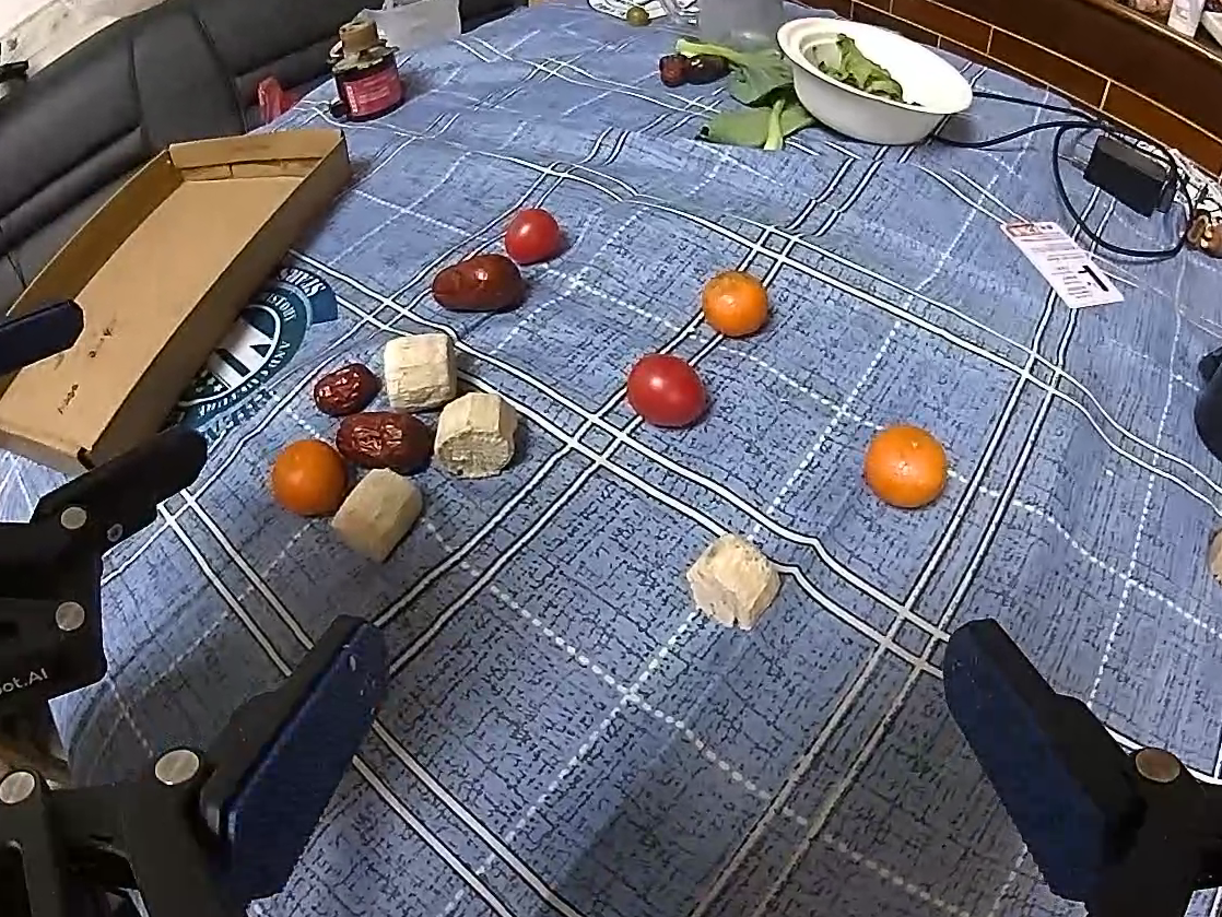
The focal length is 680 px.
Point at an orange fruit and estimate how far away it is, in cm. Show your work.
Position in the image: (903, 462)
Edge pixels: (906, 424), (906, 507)
Apparent span = 507 - 424 = 83 px
Real span ≈ 3.3 cm
Depth = focal length * real span / apparent span = 680 * 3.3 / 83 = 27.0 cm
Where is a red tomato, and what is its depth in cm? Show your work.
Position in the image: (666, 389)
Edge pixels: (626, 390), (704, 390)
Apparent span = 704 - 626 = 78 px
Real span ≈ 3.2 cm
Depth = focal length * real span / apparent span = 680 * 3.2 / 78 = 27.9 cm
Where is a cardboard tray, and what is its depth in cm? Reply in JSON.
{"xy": [162, 270], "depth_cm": 37.6}
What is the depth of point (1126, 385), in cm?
30.2
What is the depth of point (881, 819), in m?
0.19
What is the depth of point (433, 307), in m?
0.35
